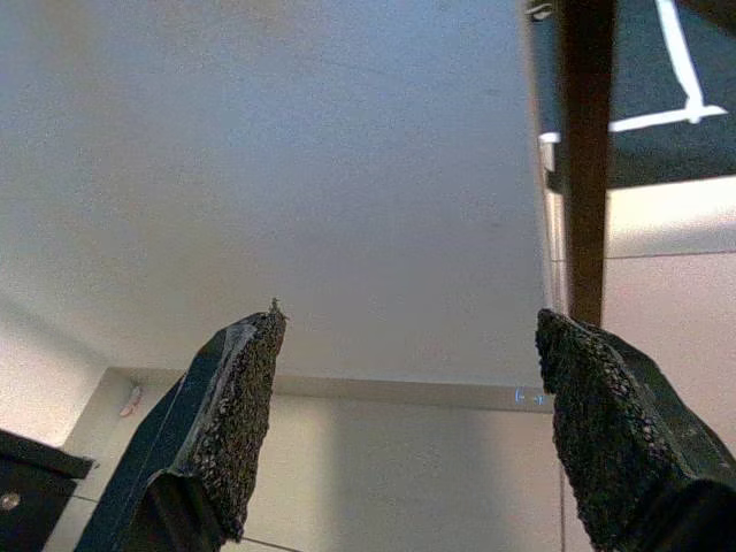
How far into the scene is the spot at pixel x=342, y=438, counting from the camera in mm?
Answer:
851
Using depth, how far is the spot at pixel x=243, y=122 from the spot at pixel x=260, y=120 in mm?
Answer:
17
What is the direct line distance between the spot at pixel x=222, y=71 and the spot at pixel x=455, y=119 in mm?
Answer:
189
